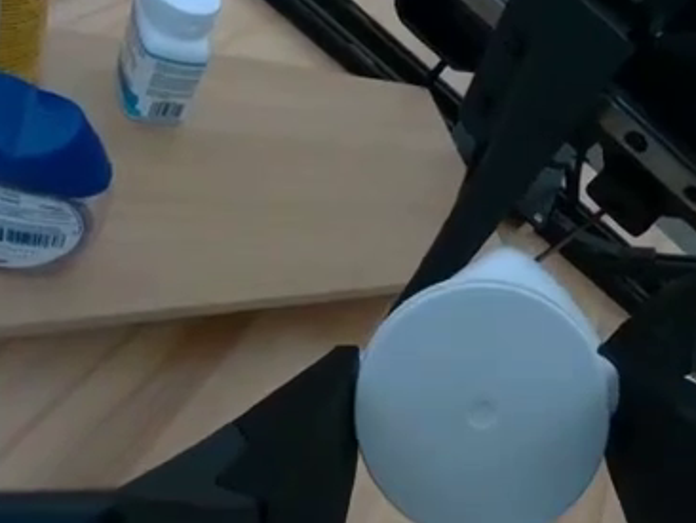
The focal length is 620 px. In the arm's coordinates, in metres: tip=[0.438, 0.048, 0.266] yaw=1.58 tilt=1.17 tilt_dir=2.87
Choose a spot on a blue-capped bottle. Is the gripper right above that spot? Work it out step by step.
Blue-capped bottle: pixel (4, 168)
Spot straight below the gripper: (481, 377)
Offset right in the picture ≈ -0.114 m
Offset up in the picture ≈ 0.121 m
Picture right, in the arm's axes = (cos(yaw), sin(yaw)) = (cos(1.58), sin(1.58)) = (-0.009, 1.000)
Picture up, in the arm's axes = (-sin(yaw), cos(yaw)) = (-1.000, -0.009)
Move = offset right * picture right + offset up * picture up = -0.114 * (-0.009, 1.000) + 0.121 * (-1.000, -0.009) = (-0.120, -0.115) m
Target = tip + move = (0.438, 0.048) + (-0.120, -0.115) = (0.318, -0.067) m
Distance to move = sqrt((-0.120)^2 + (-0.115)^2) = 0.166 m
Lined up (within 0.02 m)? 0.166 >= 0.02, so no
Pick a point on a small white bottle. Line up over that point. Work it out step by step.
Small white bottle: pixel (177, 0)
Spot straight below the gripper: (481, 377)
Offset right in the picture ≈ -0.091 m
Offset up in the picture ≈ 0.257 m
Picture right, in the arm's axes = (cos(yaw), sin(yaw)) = (cos(1.58), sin(1.58)) = (-0.009, 1.000)
Picture up, in the arm's axes = (-sin(yaw), cos(yaw)) = (-1.000, -0.009)
Move = offset right * picture right + offset up * picture up = -0.091 * (-0.009, 1.000) + 0.257 * (-1.000, -0.009) = (-0.256, -0.093) m
Target = tip + move = (0.438, 0.048) + (-0.256, -0.093) = (0.182, -0.045) m
Distance to move = sqrt((-0.256)^2 + (-0.093)^2) = 0.272 m
Lined up before moving (within 0.02 m)? 0.272 >= 0.02, so no
